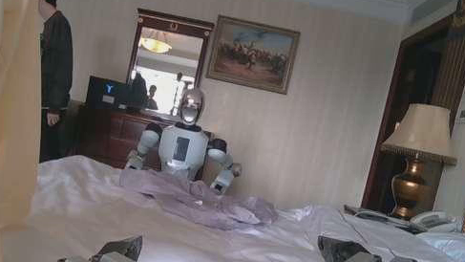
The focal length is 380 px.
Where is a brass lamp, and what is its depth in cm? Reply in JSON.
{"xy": [420, 138], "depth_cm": 222.1}
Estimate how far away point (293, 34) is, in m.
3.589
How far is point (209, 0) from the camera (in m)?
3.611
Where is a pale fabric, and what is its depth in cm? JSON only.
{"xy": [82, 211], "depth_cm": 94.1}
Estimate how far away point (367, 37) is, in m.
3.566
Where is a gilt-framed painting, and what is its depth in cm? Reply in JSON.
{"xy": [252, 54], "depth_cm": 361.6}
